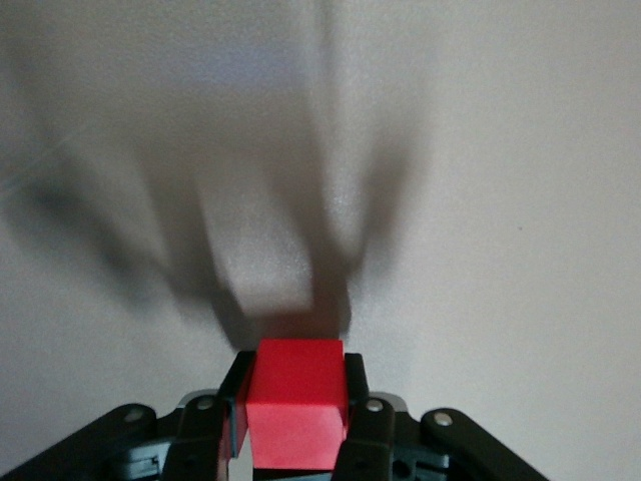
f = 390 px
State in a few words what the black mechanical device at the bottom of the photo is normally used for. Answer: Gripping and holding objects
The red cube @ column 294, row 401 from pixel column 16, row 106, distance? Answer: 12.3 cm
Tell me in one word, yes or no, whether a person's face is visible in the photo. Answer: No
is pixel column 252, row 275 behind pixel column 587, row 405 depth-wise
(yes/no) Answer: No
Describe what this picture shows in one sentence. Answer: A black robotic gripper holds a red block in front of a plain, light grey surface with blurry shadows cast on it.
